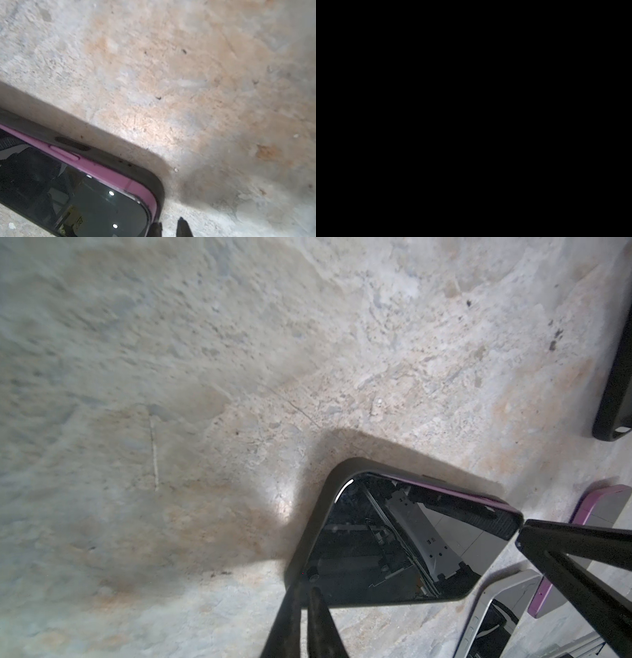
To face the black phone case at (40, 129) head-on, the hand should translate 65 mm left and 33 mm up.
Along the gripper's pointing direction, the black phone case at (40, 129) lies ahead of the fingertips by 34 mm.
